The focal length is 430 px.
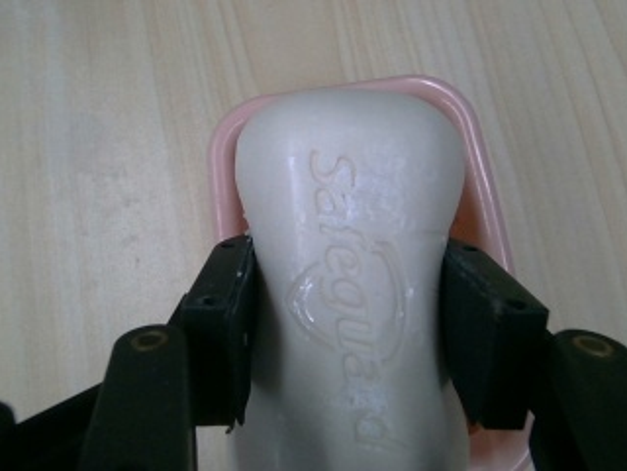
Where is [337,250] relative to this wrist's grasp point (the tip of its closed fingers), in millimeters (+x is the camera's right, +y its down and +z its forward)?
(-1, -4, -41)

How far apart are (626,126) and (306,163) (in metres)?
0.158

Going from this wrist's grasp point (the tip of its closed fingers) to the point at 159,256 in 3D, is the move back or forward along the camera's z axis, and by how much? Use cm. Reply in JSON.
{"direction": "forward", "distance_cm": 4.6}

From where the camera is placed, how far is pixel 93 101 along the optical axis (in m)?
0.170

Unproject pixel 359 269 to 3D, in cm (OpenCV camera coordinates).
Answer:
(0.8, 0.6, 7.2)

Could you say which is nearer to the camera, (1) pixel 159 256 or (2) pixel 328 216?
(2) pixel 328 216

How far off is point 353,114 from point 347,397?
0.048 meters

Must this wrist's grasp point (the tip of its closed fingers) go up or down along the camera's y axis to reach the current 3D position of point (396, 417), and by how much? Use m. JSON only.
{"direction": "down", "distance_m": 0.023}

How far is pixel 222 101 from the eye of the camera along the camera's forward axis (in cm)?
16.9

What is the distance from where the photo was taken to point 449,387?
0.262ft

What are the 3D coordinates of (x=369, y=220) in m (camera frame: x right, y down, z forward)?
(0.009, -0.002, 0.072)

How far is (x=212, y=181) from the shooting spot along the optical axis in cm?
13.0

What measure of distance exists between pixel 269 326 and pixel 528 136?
14.0cm

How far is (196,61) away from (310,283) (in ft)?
0.447

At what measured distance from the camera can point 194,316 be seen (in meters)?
0.067

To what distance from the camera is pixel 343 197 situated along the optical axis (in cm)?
7.3

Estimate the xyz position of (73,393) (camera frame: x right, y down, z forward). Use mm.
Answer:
(-87, 57, 150)

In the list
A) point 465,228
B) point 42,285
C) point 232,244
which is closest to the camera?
point 232,244

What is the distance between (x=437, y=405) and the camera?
74 mm

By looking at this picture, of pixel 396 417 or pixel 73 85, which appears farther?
pixel 73 85

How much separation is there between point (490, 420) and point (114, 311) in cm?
13.3

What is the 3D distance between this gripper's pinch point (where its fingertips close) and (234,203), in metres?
0.038

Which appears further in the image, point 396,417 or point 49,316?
point 49,316

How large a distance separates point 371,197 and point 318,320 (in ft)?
0.074

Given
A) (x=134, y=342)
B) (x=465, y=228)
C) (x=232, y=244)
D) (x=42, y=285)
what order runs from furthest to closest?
1. (x=42, y=285)
2. (x=465, y=228)
3. (x=232, y=244)
4. (x=134, y=342)

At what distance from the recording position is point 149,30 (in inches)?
6.88

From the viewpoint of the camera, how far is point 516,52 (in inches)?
6.82
